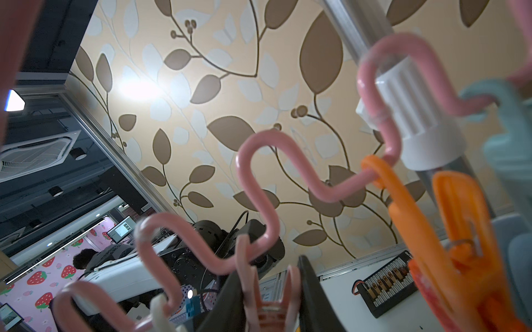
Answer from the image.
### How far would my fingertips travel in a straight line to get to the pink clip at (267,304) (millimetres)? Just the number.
17

